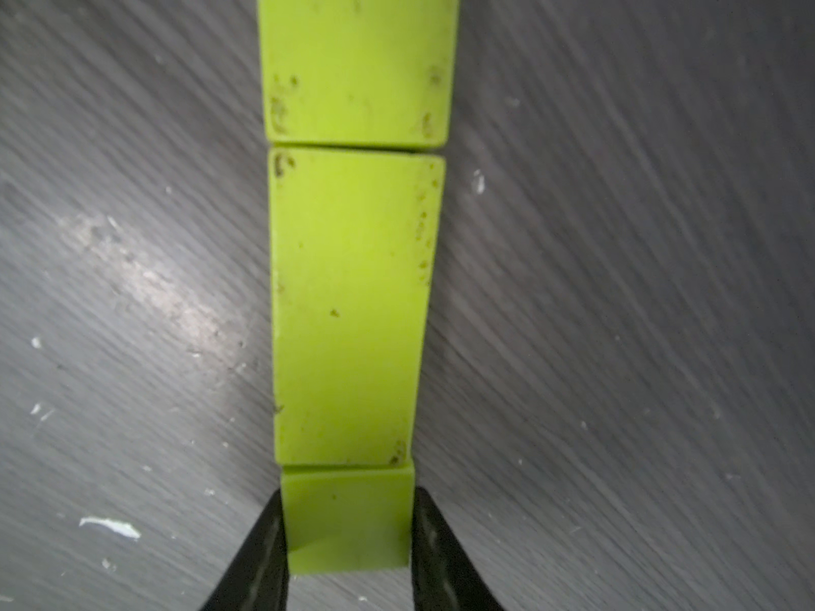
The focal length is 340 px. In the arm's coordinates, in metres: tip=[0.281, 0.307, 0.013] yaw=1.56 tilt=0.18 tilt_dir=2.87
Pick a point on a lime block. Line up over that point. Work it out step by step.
Lime block: pixel (346, 533)
Going straight down, the gripper lands at: (361, 502)
Error right in the image ≈ -0.004 m
Error up in the image ≈ 0.006 m, after correcting for the viewing angle (in raw pixels, the point is below the landing spot)
Image right, in the arm's axes = (cos(yaw), sin(yaw)) = (cos(1.56), sin(1.56)) = (0.011, 1.000)
Image up, in the arm's axes = (-sin(yaw), cos(yaw)) = (-1.000, 0.011)
Move = error right · image right + error up · image up = -0.004 · (0.011, 1.000) + 0.006 · (-1.000, 0.011) = (-0.006, -0.004) m
Target = tip + move = (0.281, 0.307) + (-0.006, -0.004) = (0.275, 0.303) m
Length of the move = √((-0.006)² + (-0.004)²) = 0.007 m
Lined up before moving (within 0.02 m)? 0.007 < 0.02, so yes
